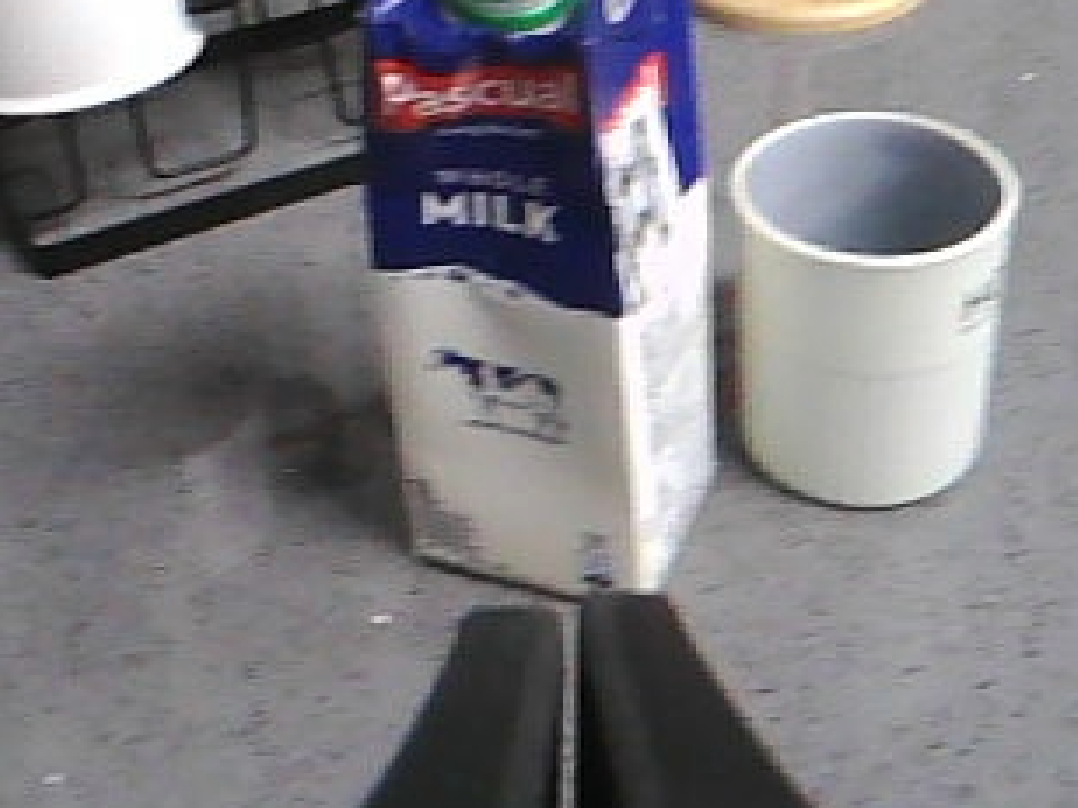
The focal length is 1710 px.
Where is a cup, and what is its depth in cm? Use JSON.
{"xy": [880, 215], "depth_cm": 54.1}
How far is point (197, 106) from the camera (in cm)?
72.8
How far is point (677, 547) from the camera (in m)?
0.508
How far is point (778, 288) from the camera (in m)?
0.487
